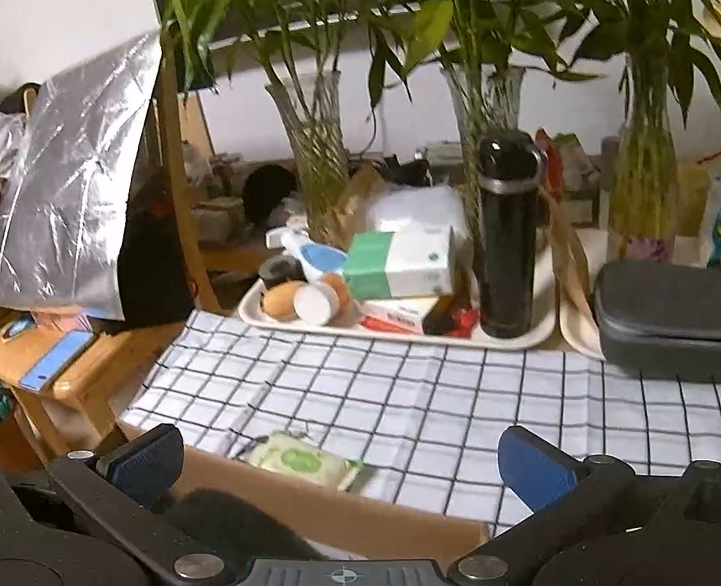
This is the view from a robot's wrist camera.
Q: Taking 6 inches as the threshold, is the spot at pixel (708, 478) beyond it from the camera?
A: no
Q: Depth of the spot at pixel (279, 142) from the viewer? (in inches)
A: 52.0 inches
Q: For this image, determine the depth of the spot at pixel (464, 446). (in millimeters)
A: 444 millimeters
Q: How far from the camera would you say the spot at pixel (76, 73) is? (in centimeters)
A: 84.4 centimeters
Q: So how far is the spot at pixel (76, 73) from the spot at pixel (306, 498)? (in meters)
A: 1.029 meters
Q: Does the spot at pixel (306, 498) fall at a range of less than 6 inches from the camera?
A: no
